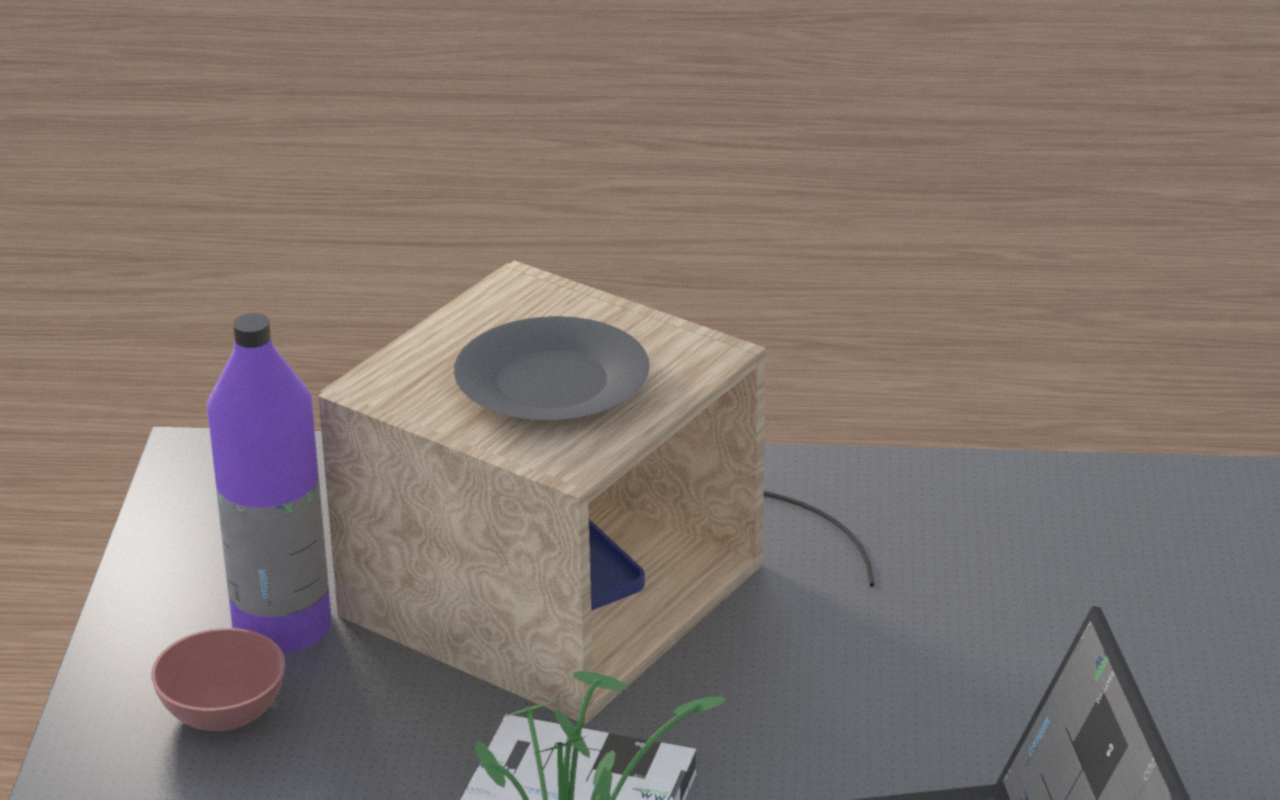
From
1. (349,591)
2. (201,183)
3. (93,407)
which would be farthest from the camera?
(201,183)

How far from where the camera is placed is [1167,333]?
4.586 meters

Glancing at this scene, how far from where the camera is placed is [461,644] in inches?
95.81

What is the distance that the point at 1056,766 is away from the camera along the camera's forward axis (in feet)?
7.240

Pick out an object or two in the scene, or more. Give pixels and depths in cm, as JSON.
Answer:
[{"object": "bowl", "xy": [219, 677], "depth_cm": 243.1}]

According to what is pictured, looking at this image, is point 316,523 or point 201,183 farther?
point 201,183

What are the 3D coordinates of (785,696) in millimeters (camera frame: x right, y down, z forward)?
(124, 253, 2414)

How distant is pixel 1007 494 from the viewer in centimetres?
266.3

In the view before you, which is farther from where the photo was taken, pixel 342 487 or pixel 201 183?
pixel 201 183

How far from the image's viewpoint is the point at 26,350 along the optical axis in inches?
180.65

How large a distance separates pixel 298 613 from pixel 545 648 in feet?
0.771

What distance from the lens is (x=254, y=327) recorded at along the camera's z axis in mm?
2335

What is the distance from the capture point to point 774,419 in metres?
4.387

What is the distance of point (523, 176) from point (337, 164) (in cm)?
34.2

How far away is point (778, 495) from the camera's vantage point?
265.9 centimetres

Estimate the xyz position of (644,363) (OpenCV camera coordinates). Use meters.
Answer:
(0.004, -0.031, 2.400)

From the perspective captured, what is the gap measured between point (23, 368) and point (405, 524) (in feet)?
7.498

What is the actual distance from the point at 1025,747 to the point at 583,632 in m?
0.371
